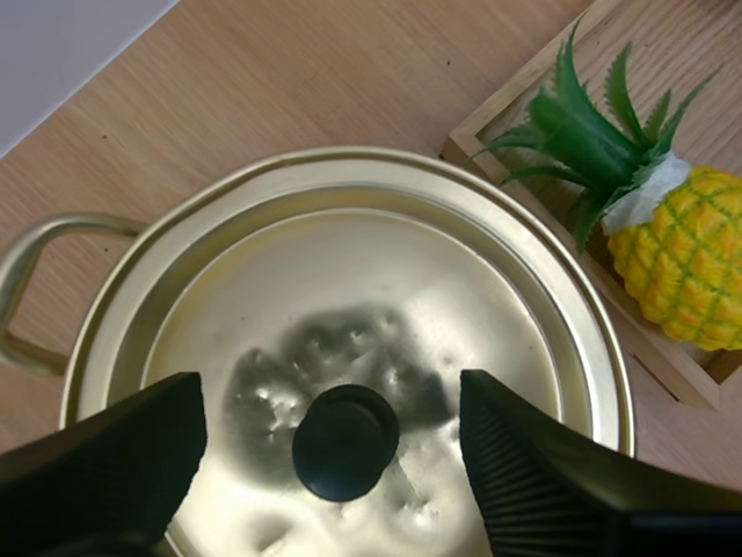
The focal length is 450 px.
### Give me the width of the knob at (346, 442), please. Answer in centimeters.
About 2.3cm

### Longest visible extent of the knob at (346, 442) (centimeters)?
About 3.3cm

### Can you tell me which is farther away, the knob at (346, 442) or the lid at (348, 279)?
The lid

